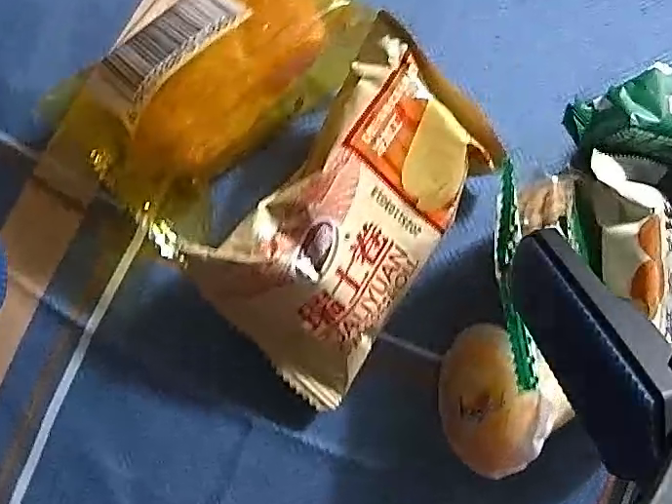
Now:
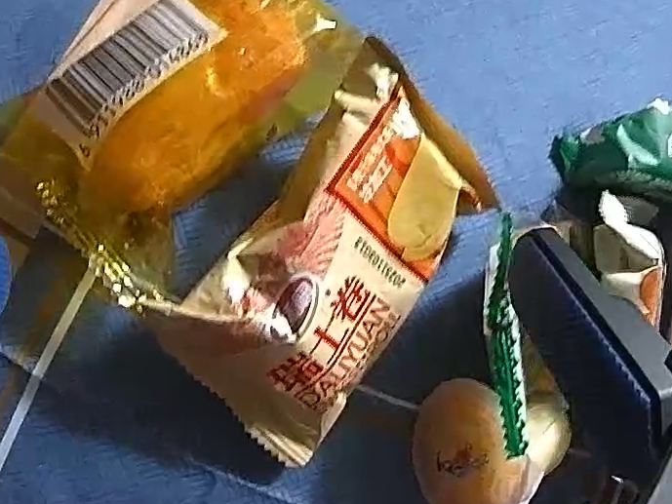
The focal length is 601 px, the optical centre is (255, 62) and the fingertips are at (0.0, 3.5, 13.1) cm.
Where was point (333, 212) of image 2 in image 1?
[349, 163]
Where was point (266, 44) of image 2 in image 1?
[287, 20]
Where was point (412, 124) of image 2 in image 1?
[420, 86]
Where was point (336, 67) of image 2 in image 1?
[353, 41]
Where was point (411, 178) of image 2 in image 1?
[421, 134]
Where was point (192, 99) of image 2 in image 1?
[222, 69]
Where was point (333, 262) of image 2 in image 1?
[351, 208]
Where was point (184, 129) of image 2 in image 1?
[216, 94]
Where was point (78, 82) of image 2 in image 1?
[123, 60]
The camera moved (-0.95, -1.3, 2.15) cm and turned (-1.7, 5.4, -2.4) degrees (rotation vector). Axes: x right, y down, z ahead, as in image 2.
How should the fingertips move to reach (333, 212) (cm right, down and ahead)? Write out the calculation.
Same point in image 1: (349, 163)
Lens distortion: small
With the camera's turn undone = (349, 163) rotated by (1.7, -5.4, 2.4) degrees = (288, 146)
Disparity in y = 146 - 212 = -66 px
Pixels from centre = 146 - 62 = 84 px
Depth = (focal length * move down - pixels from centre * move ahead) / disparity = (601 * (-1.3) - 84 * 2.15) / (-66) = (-781.3 - 180.6) / (-66) = -961.9 / (-66) = 14.6 cm
Right of the camera = (x - centre x) * depth / focal length = (333 - 255) * 14.6 / 601 = 1.9 cm
Down from the camera = (y - centre y) * depth / focal length = (212 - 62) * 14.6 / 601 = 3.6 cm
From the fingertips = (right, down, depth) - fingertips = (1.9, 3.6, 14.6) - (0.0, 3.5, 13.1) = (1.9, 0.1, 1.5) cm
Between the fingers? maybe
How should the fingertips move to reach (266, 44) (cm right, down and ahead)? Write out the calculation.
Same point in image 1: (287, 20)
Lens distortion: small
With the camera's turn undone = (287, 20) rotated by (1.7, -5.4, 2.4) degrees = (232, 2)
Disparity in y = 2 - 44 = -42 px
Pixels from centre = 2 - 62 = -60 px
Depth = (focal length * move down - pixels from centre * move ahead) / disparity = (601 * (-1.3) - (-60) * 2.15) / (-42) = (-781.3 - (-129)) / (-42) = -652.3 / (-42) = 15.5 cm
Right of the camera = (x - centre x) * depth / focal length = (266 - 255) * 15.5 / 601 = 0.3 cm
Down from the camera = (y - centre y) * depth / focal length = (44 - 62) * 15.5 / 601 = -0.5 cm
From the fingertips = (right, down, depth) - fingertips = (0.3, -0.5, 15.5) - (0.0, 3.5, 13.1) = (0.3, -4.0, 2.4) cm
Between the fingers? no
